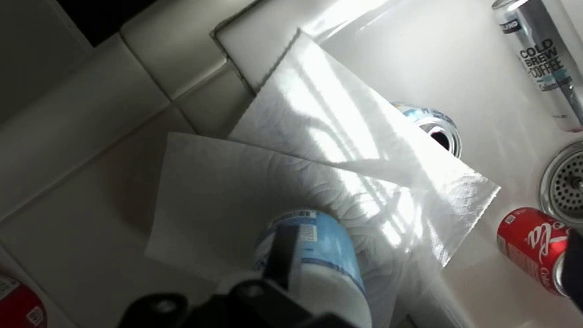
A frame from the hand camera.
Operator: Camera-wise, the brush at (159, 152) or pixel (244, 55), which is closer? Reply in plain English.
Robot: The camera can't see the brush from here.
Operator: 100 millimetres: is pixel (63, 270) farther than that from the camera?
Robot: Yes.
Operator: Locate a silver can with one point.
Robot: (552, 55)
